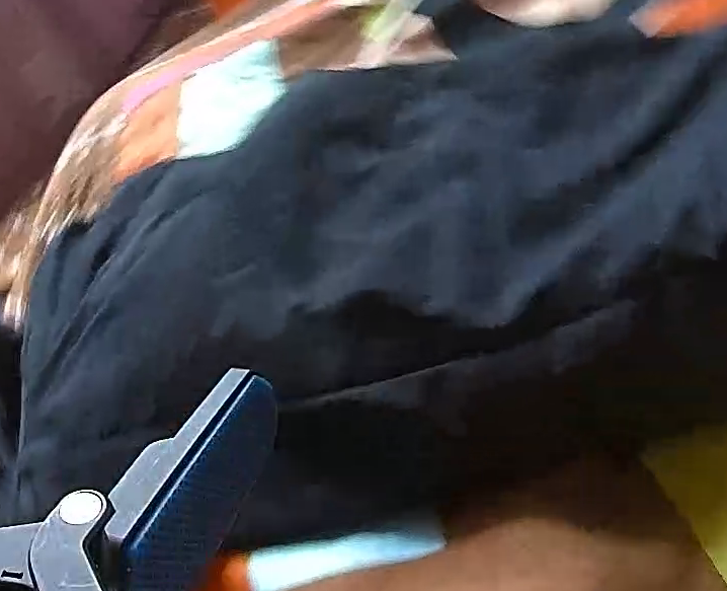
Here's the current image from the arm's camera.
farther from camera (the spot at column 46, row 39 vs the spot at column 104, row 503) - The spot at column 46, row 39.
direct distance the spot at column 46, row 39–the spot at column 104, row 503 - 1.216 meters.
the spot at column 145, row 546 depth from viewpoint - 0.079 meters.
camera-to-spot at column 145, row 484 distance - 0.088 meters.
